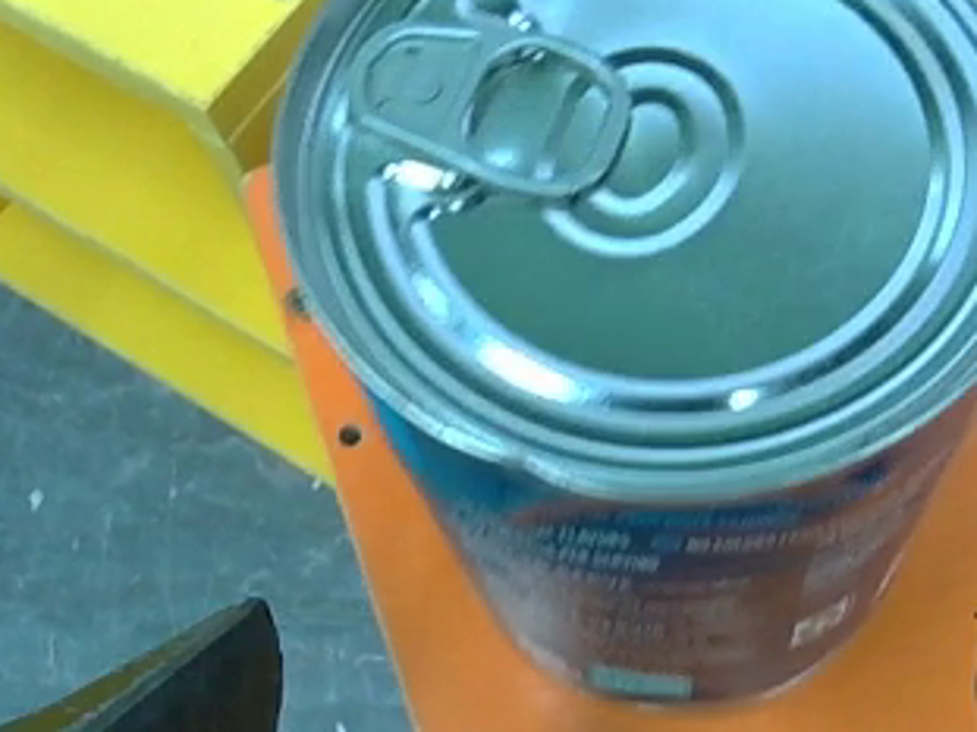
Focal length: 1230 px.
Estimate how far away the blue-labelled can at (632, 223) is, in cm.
13.6
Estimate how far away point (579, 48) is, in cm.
13.8
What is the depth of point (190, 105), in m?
0.272
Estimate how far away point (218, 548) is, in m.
0.603
